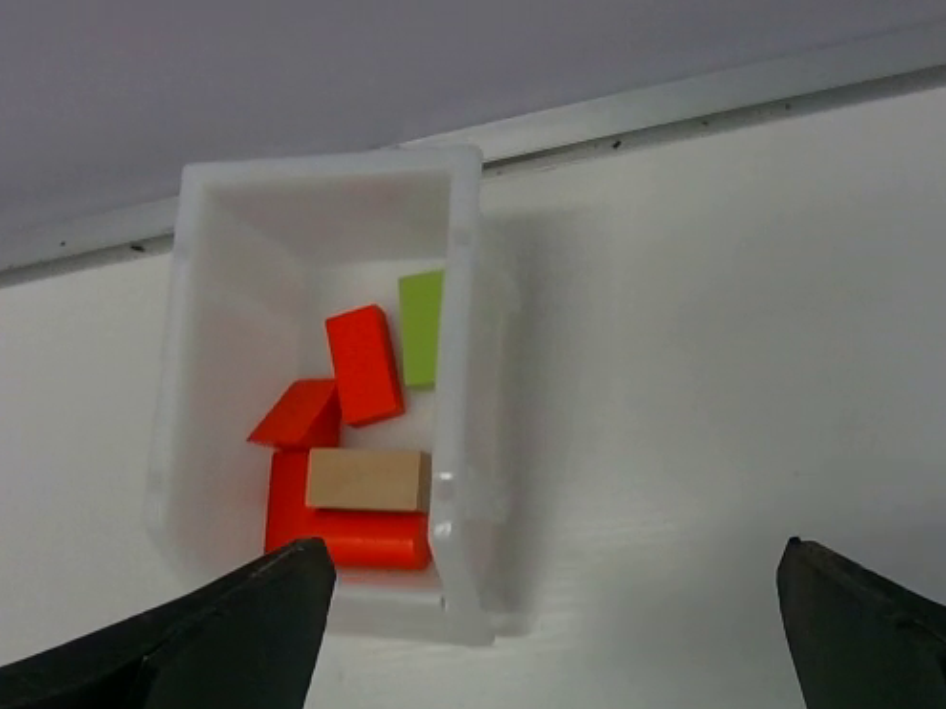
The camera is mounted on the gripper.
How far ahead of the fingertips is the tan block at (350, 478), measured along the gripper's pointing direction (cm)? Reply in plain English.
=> Around 11.1 centimetres forward.
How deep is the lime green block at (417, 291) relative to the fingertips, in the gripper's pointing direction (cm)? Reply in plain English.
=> Around 18.5 centimetres forward.
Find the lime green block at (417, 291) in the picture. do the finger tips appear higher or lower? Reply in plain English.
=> The finger tips are lower in the picture.
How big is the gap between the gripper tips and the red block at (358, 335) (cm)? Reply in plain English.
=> The red block at (358, 335) is 21.3 centimetres away.
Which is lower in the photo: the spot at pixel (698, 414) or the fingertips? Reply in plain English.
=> The fingertips are lower in the photo.
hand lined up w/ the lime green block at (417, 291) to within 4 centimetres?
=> no
